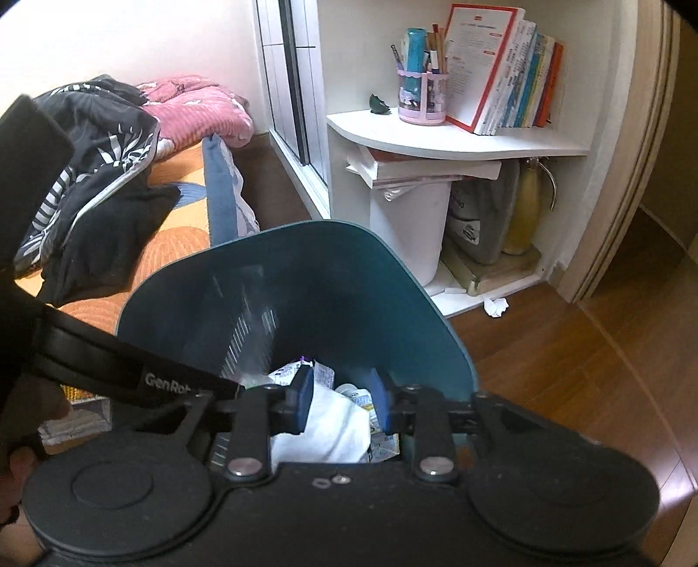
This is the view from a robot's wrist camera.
Query: Please determine how far apart the spot at (313, 92) and the spot at (381, 541) are. Measure in centimeters.
Result: around 101.1cm
Query: Please determine how far apart the spot at (386, 73) and the spot at (269, 175) are. Measure in centimeters.
Result: around 88.3cm
Query: Please determine how far apart the spot at (508, 479) and the spot at (335, 68) are. Measure in centimeters.
Result: around 68.4cm
Query: Find the distance between the spot at (313, 92) and the camera. Measure in centimeters.
Result: around 81.6cm
Query: what depth is the spot at (335, 68) at
Measure in centimeters.
Result: around 52.6cm
Query: How much distance separates the camera from the spot at (386, 73)? Measure in centimeters.
Result: around 55.6cm
